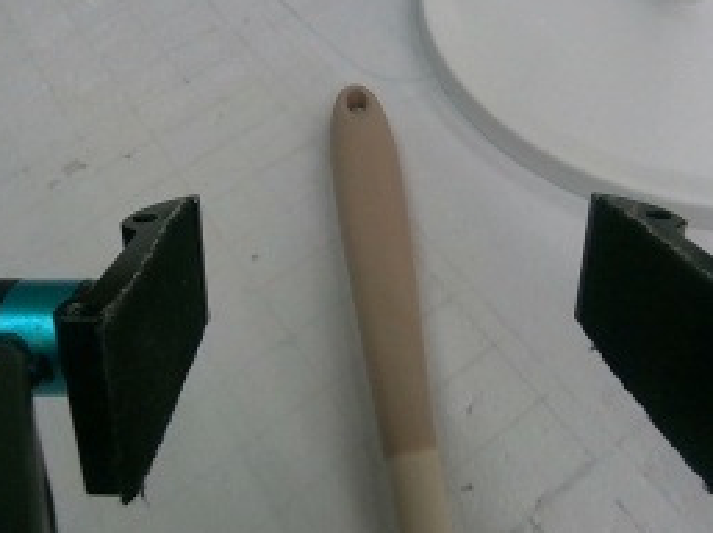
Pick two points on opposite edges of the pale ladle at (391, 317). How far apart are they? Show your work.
True span ≈ 1.7 cm
Opposite edges: (359, 322), (420, 313)
Span in pixels = √((420 - 359)² + (322 - 313)²) = 62 px
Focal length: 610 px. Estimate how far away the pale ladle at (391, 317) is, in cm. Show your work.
Distance from the camera = focal length × true span / span in pixels = 610 × 1.7 / 62 = 16.7 cm
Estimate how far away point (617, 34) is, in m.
0.223
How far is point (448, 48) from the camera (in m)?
0.227
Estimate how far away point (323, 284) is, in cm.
19.4
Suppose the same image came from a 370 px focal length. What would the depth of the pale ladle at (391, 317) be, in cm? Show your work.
Distance from the camera = focal length × true span / span in pixels = 370 × 1.7 / 62 = 10.1 cm
